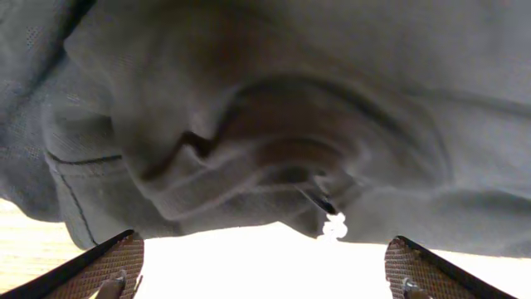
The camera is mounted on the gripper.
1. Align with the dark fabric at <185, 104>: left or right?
Pretty sure it's left.
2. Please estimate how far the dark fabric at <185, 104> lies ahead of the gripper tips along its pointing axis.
35 mm forward.
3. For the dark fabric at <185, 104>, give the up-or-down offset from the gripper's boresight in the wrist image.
Just 41 mm up.
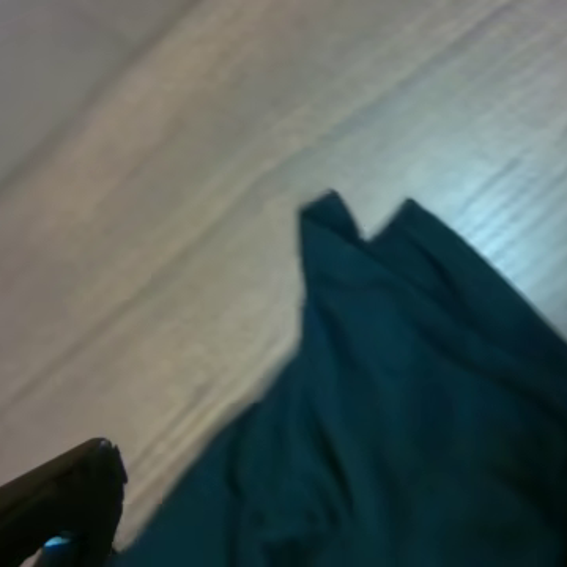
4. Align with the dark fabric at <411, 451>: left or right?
Pretty sure it's right.
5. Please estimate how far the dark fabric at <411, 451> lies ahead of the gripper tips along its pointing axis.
171 mm forward.
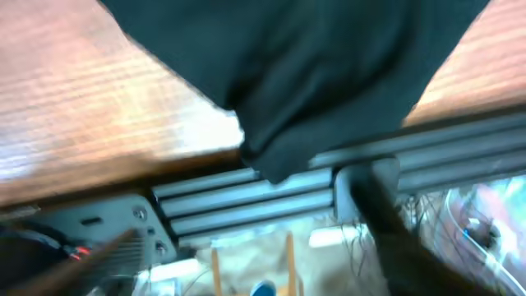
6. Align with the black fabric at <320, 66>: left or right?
Pretty sure it's right.
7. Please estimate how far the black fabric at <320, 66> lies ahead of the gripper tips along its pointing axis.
105 mm forward.
